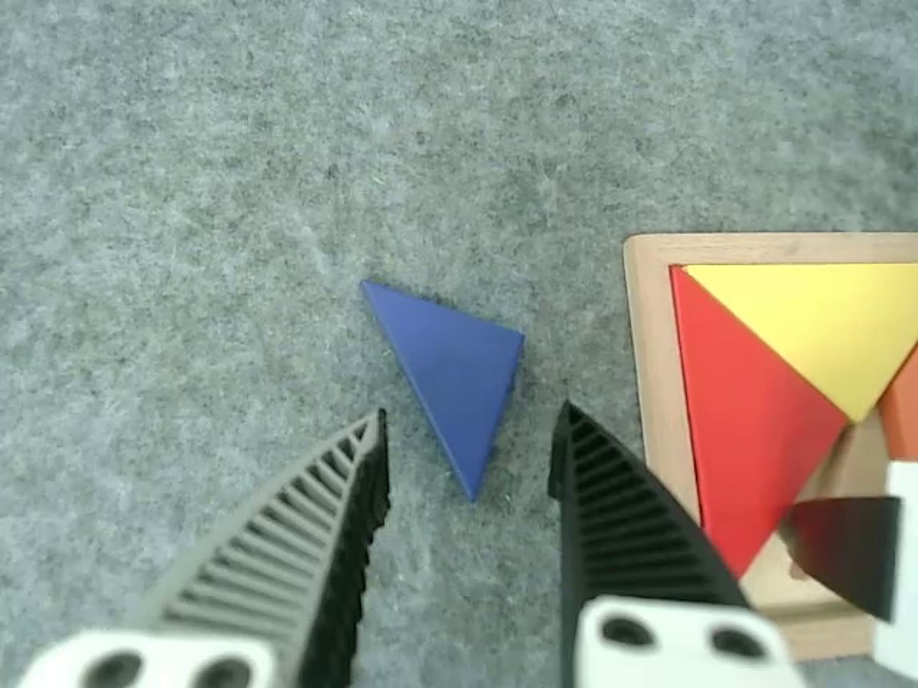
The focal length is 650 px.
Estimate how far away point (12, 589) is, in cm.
15.7
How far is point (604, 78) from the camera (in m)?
0.21
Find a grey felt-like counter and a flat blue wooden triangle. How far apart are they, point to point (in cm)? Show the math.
Grey felt-like counter: at (174, 171), depth ≈ 18.7 cm
Flat blue wooden triangle: at (452, 373), depth ≈ 17.5 cm
Gap across the image ≈ 9.9 cm
Depth gap = 18.7 - 17.5 = 1.2 cm
Distance = √(gap across the image² + depth gap²) = √(9.9² + 1.2²) = 10.0 cm
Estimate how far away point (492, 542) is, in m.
0.18
